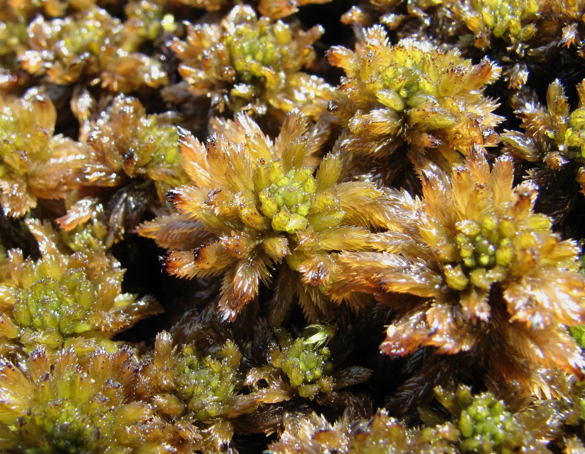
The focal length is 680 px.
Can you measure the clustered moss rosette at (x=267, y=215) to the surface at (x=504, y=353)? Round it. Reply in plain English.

About 0.02 m.

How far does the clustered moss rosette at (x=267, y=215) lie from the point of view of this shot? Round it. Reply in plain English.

0.05 m, roughly.

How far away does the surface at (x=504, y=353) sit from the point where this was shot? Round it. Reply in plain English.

It's about 0.04 m away.

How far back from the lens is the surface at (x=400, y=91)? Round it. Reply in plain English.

I'd say 0.05 m.

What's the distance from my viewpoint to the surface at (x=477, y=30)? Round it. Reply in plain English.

Maybe 0.05 m.

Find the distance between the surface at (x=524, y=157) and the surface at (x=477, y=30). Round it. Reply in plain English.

Just about 0.01 m.

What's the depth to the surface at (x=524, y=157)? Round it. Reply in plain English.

That's 0.05 m.

